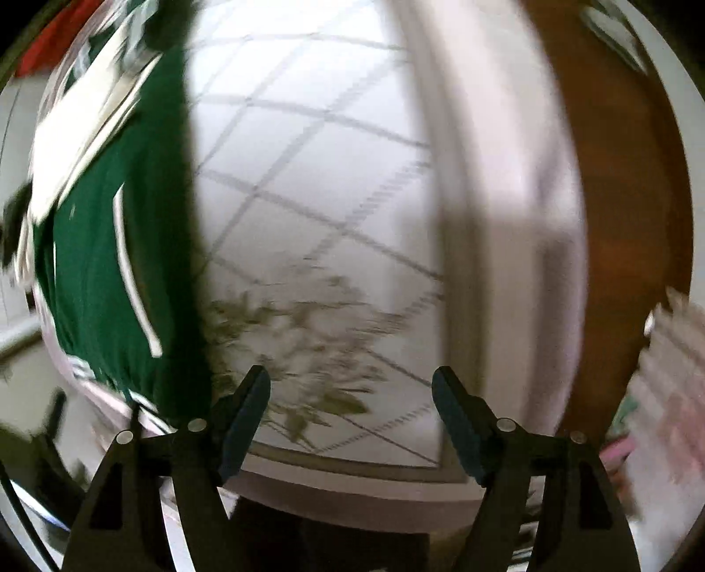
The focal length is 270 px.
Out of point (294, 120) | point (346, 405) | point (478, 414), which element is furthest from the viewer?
point (346, 405)

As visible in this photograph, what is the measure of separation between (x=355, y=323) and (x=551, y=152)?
0.512ft

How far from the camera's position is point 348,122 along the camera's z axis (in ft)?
0.413

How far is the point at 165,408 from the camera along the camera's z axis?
178mm

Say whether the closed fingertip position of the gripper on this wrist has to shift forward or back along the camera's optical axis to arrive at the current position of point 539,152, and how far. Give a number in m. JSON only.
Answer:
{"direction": "back", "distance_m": 0.024}

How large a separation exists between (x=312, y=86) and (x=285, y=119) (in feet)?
0.087

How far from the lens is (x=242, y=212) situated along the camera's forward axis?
0.158 metres

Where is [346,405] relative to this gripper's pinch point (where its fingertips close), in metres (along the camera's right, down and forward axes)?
(-0.004, 0.040, 0.057)

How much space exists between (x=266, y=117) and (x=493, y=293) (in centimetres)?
17.0

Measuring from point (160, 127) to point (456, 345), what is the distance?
0.856 feet

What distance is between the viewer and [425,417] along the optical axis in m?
0.174

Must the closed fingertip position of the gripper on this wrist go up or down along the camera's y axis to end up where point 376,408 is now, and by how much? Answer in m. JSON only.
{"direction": "down", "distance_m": 0.041}

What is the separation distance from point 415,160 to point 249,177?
0.099 meters

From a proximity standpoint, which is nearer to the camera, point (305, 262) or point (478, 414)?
point (478, 414)

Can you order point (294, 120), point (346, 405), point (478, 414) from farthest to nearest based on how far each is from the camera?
point (346, 405)
point (294, 120)
point (478, 414)

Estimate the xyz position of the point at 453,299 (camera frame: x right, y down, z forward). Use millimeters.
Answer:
(58, 0, 145)

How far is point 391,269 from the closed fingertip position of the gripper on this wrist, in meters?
0.060

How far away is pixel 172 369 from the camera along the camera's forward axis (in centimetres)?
17.9

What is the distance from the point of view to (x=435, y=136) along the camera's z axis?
118 mm

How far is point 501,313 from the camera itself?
140 millimetres

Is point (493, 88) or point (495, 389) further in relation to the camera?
point (495, 389)

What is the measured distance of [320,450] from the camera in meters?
0.212

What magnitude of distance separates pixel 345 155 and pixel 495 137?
0.082m

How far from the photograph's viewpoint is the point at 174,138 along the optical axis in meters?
0.146

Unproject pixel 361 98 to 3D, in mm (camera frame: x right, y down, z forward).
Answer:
(6, -110, 119)

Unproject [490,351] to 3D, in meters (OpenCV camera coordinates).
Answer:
(0.085, 0.031, 0.148)

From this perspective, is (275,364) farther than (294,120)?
Yes
